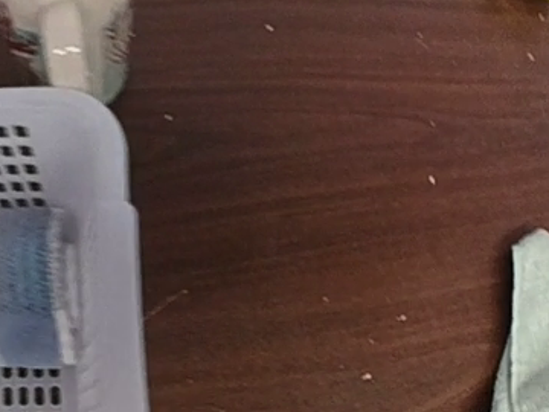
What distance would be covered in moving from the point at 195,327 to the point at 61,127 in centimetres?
14.1

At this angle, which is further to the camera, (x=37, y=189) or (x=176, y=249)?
(x=176, y=249)

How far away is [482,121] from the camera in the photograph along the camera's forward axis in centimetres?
42.0

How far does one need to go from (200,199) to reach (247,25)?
0.163m

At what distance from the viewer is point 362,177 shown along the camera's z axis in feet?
1.201

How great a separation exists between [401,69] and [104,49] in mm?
249

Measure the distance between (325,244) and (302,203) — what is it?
1.27 inches

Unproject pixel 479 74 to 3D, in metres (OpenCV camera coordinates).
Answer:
(0.191, -0.126, 0.445)

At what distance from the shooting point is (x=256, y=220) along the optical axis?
334 millimetres

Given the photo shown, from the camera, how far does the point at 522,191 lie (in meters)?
0.398

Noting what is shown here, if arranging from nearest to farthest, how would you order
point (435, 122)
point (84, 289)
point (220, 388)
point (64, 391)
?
point (84, 289) < point (64, 391) < point (220, 388) < point (435, 122)

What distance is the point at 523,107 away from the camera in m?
0.442

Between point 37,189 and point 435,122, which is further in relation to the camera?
point 435,122

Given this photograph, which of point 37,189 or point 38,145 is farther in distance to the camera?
point 37,189

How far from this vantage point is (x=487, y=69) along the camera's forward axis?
0.451 metres

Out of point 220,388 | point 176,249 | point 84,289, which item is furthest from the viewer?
point 176,249

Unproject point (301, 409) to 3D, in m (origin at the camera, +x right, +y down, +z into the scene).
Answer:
(0.016, 0.121, 0.289)

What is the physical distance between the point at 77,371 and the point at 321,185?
201mm

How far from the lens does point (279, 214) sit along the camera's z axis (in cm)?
34.0

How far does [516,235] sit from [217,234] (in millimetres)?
235

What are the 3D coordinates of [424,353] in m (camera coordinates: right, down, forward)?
(0.100, 0.097, 0.321)

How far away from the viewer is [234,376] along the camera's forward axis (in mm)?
289

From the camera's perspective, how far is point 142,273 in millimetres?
303
